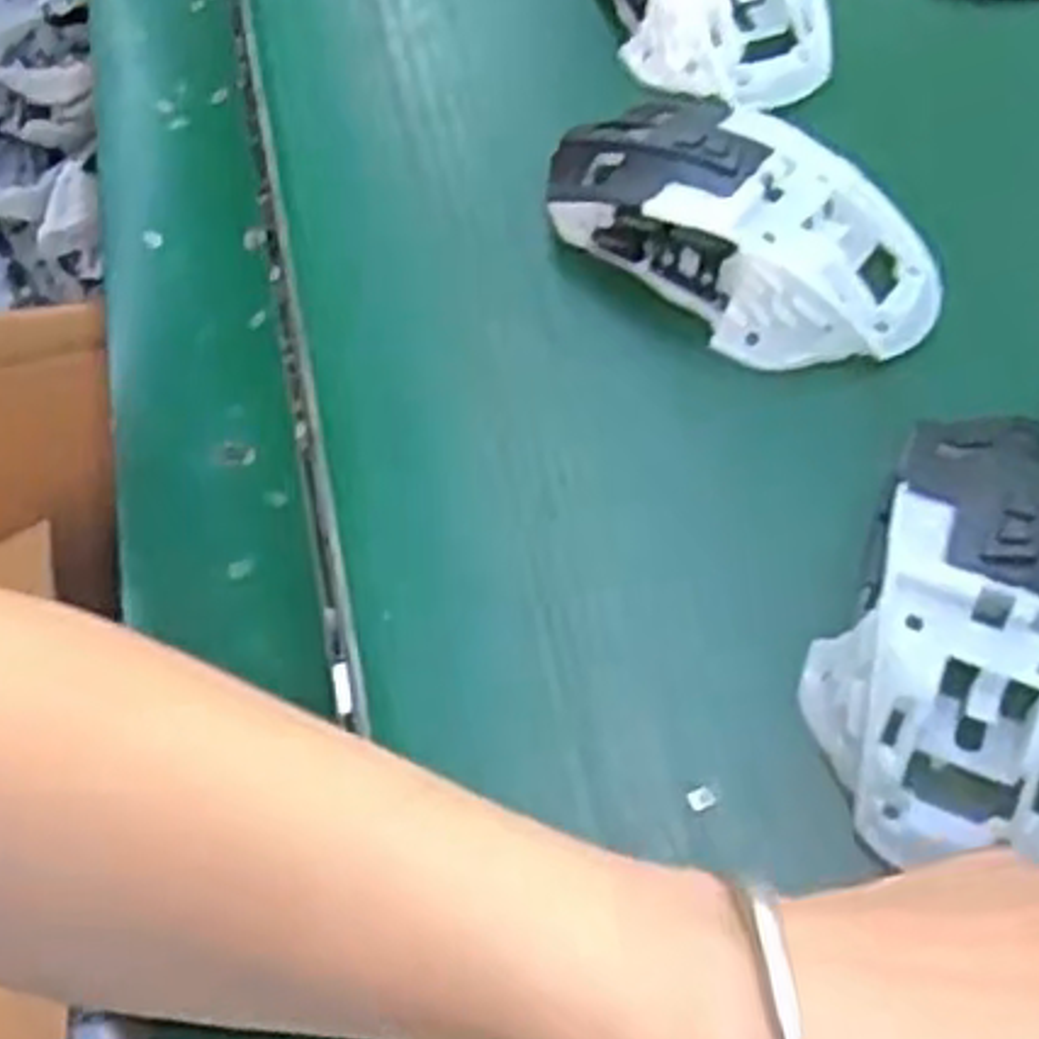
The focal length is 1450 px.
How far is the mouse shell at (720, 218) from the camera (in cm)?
41.8
